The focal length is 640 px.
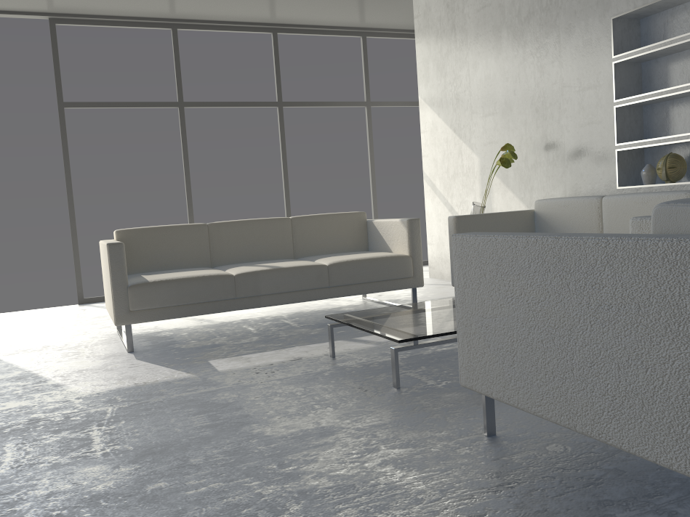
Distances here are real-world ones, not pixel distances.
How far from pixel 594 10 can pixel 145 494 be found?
364cm

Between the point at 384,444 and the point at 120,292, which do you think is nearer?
the point at 384,444

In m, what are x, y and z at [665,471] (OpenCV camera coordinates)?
(0.77, 0.51, 1.56)

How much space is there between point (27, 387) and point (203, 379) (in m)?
0.80

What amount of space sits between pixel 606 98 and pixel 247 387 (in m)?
2.73

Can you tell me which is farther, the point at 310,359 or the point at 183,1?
the point at 183,1

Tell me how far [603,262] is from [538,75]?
3.36 meters

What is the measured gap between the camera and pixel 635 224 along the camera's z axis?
6.71 ft

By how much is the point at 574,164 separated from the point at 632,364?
3.09 metres

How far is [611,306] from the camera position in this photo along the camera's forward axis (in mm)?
1302

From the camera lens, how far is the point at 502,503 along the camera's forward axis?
1455 mm

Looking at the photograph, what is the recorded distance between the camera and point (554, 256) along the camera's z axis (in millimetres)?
1441

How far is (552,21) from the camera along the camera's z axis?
4174 mm

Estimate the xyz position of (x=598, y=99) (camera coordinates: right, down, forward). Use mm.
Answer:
(1516, -952, 3889)

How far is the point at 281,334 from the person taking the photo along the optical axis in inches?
144

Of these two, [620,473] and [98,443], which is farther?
[98,443]

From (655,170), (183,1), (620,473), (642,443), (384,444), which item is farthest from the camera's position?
(183,1)

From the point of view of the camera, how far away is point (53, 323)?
15.3 feet

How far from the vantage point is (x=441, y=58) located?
5371mm

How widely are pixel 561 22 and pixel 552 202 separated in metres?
1.16

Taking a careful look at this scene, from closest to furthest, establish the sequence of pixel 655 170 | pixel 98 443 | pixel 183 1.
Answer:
pixel 98 443, pixel 655 170, pixel 183 1

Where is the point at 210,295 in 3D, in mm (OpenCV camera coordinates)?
(-743, 207, 3552)

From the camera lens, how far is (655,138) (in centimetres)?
354
